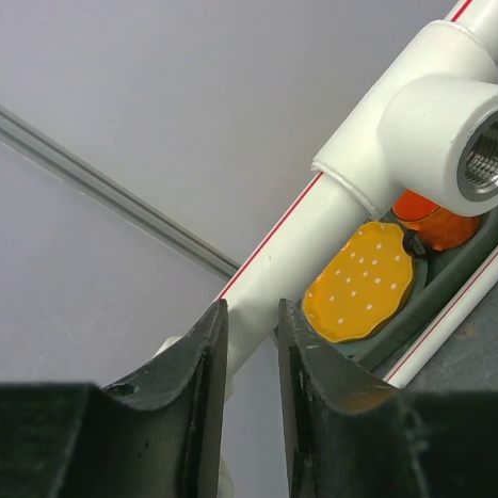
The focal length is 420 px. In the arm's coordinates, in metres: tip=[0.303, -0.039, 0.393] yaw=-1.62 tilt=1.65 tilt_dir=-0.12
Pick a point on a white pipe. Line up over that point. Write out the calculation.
White pipe: at (267, 264)
Spot straight below the gripper: (254, 310)
Error right in the picture ~ 0.012 m
Error up in the picture ~ 0.011 m
Picture right, in the arm's axes = (cos(yaw), sin(yaw)) = (cos(-1.62), sin(-1.62)) = (-0.049, -0.999)
Picture up, in the arm's axes = (-sin(yaw), cos(yaw)) = (0.999, -0.049)
Move = error right * picture right + error up * picture up = 0.012 * (-0.049, -0.999) + 0.011 * (0.999, -0.049) = (0.010, -0.013) m
Goal = tip + move = (0.303, -0.039) + (0.010, -0.013) = (0.313, -0.052) m
Length of the move = sqrt(0.010**2 + (-0.013)**2) = 0.016 m
Lined up before moving (within 0.02 m)? 0.016 < 0.02, so yes
